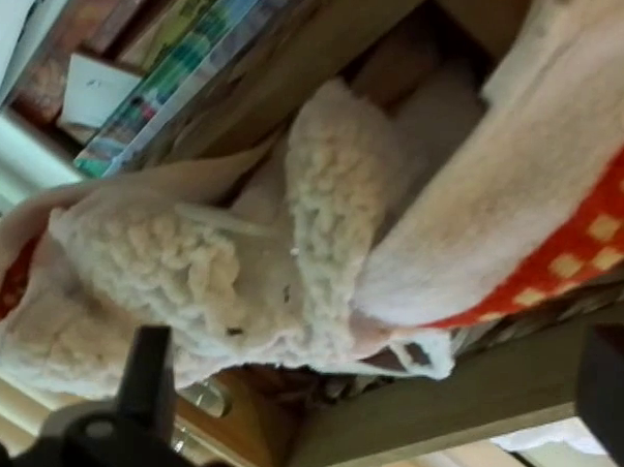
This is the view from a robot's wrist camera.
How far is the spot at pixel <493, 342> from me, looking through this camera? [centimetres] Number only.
39.2

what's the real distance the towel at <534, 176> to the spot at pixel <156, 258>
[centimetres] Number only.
10.7

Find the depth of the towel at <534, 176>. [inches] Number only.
7.7

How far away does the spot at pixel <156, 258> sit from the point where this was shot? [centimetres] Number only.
22.2

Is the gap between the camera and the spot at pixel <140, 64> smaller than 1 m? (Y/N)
Y

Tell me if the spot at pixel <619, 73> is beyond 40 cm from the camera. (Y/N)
N

